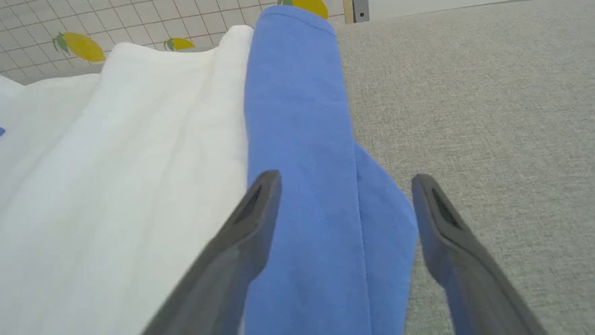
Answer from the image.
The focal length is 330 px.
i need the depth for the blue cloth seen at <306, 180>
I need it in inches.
About 6.2 inches
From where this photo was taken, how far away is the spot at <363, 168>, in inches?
About 6.2 inches
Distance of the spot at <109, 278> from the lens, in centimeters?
About 15.5 centimeters
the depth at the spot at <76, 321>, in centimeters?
About 14.5 centimeters
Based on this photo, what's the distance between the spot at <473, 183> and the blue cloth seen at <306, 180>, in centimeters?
About 7.9 centimeters
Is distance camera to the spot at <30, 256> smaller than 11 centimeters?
No
